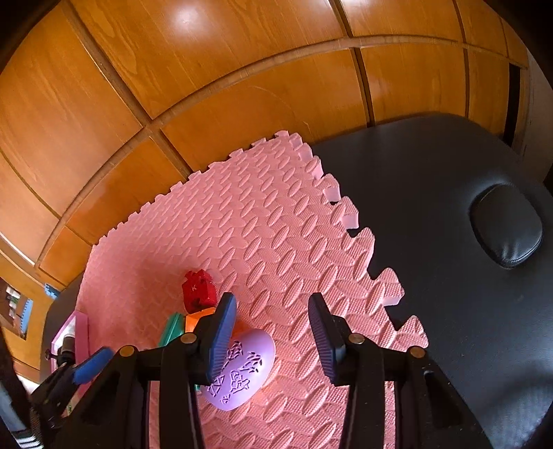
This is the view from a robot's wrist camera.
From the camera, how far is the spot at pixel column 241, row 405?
13 cm

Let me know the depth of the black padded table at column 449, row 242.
15 cm

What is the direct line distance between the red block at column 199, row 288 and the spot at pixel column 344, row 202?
17 cm

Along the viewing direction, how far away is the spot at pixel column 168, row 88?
25 cm

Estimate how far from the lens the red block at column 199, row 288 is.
20 cm

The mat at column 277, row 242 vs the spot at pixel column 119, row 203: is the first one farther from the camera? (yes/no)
no

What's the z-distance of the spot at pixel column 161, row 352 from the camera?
7 cm

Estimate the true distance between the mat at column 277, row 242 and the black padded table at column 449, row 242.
17 cm

